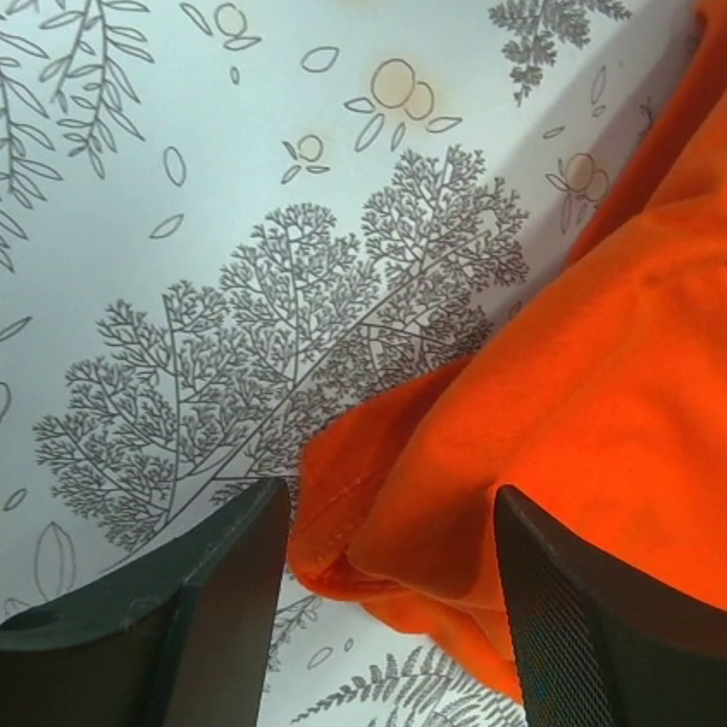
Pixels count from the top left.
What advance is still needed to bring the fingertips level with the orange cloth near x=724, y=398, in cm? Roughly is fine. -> About 4 centimetres
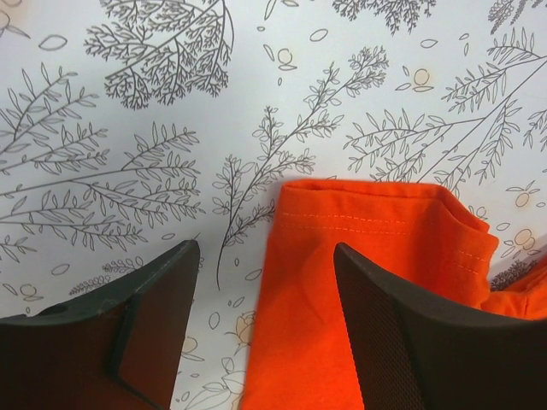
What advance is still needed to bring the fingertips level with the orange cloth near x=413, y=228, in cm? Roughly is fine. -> About 2 centimetres
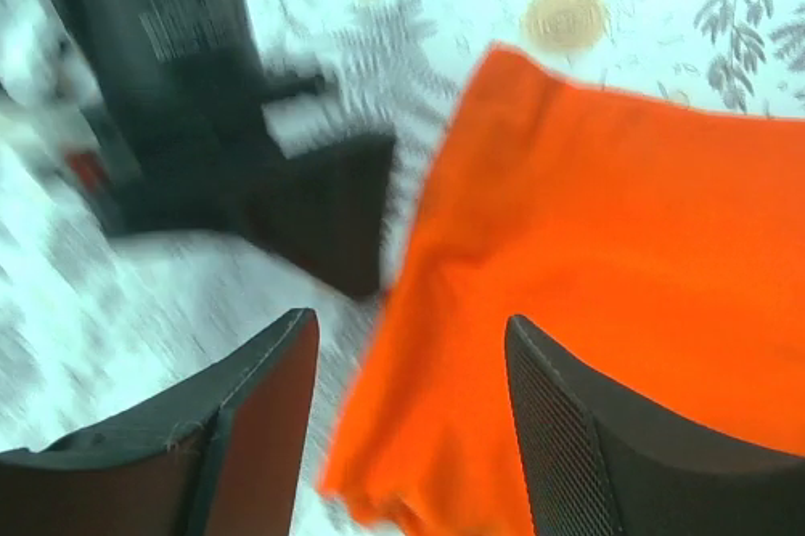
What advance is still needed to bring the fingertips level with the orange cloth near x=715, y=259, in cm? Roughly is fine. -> About 9 centimetres
